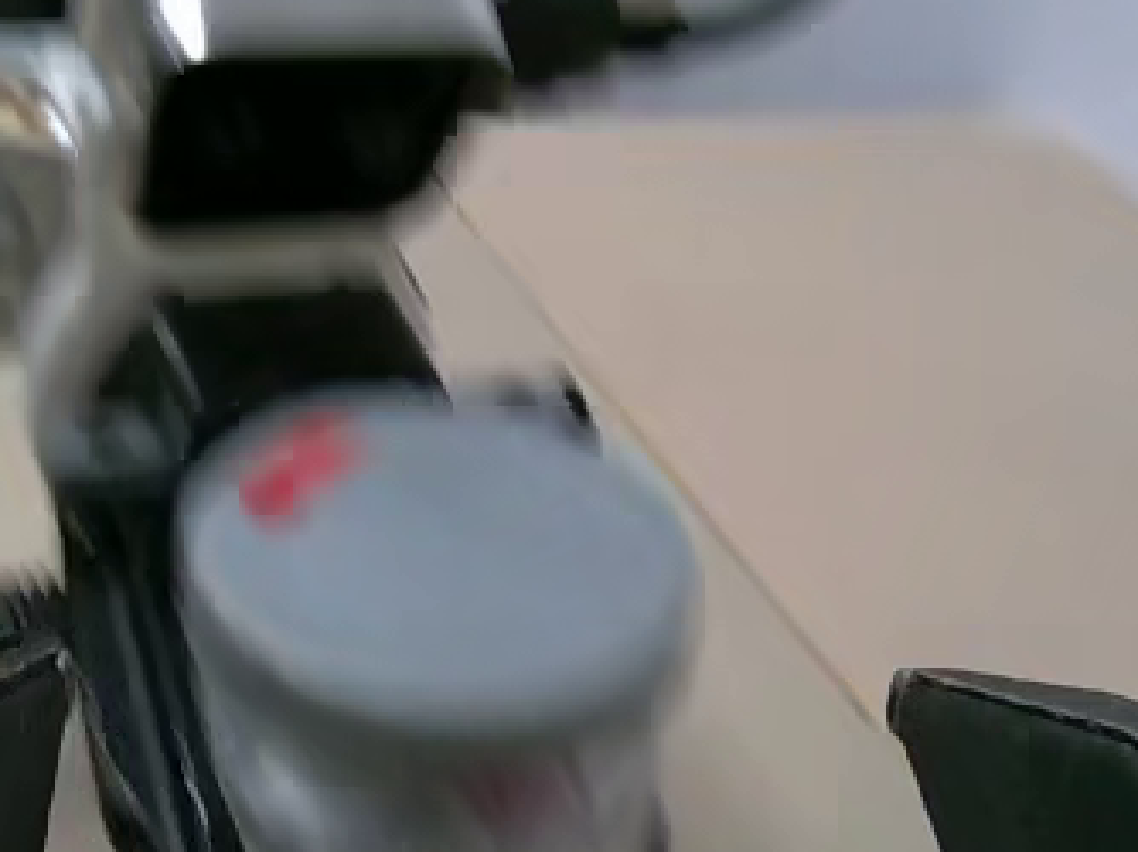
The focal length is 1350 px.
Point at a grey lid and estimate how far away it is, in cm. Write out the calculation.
Position in the image: (465, 584)
Endpoints: (183, 560), (693, 584)
Apparent size = √((693 - 183)² + (584 - 560)²) = 511 px
Real size ≈ 4.6 cm
Depth = focal length · real size / apparent size = 1350 · 4.6 / 511 = 12.2 cm
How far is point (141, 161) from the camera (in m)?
0.154
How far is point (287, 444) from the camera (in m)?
0.133
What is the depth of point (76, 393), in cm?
19.5
